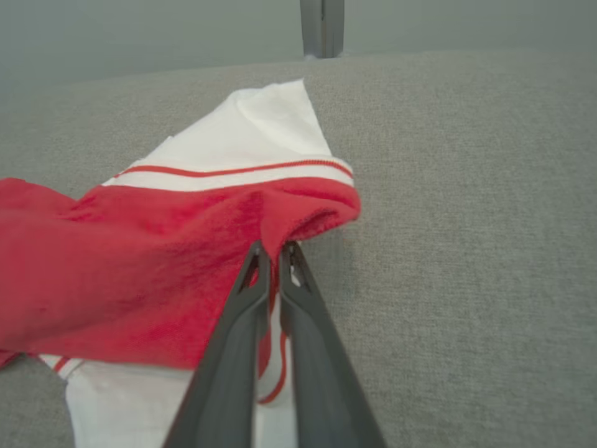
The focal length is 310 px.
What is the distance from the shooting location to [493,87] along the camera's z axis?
25.4 cm

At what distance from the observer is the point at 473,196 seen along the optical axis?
0.19 metres

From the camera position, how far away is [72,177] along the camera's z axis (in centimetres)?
22.3

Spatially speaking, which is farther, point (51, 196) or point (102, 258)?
point (51, 196)

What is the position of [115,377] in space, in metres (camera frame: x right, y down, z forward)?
(-0.082, 0.069, 0.128)

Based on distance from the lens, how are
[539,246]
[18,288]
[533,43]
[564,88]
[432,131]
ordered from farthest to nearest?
[533,43], [564,88], [432,131], [539,246], [18,288]

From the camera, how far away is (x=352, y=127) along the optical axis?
0.23 meters

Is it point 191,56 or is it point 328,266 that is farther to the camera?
point 191,56

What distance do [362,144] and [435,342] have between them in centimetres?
13.3

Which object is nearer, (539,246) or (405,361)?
(405,361)

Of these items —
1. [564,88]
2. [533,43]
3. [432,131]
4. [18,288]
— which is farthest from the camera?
[533,43]

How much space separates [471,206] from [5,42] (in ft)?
3.05

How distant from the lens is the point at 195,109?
0.869ft

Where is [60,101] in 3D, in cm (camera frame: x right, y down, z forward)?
(-27.3, -14.2, 31.8)

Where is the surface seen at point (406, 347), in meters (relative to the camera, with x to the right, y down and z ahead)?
(0.047, 0.054, 0.140)

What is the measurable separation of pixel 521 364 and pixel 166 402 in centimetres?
14.8

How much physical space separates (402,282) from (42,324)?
170mm

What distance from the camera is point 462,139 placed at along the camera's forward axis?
0.705 feet

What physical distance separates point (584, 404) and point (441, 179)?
12.2 centimetres

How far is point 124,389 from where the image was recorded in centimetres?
12.5

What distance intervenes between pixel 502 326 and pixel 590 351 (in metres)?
0.03

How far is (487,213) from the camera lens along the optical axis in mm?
178

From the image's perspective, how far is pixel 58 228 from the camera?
0.453ft
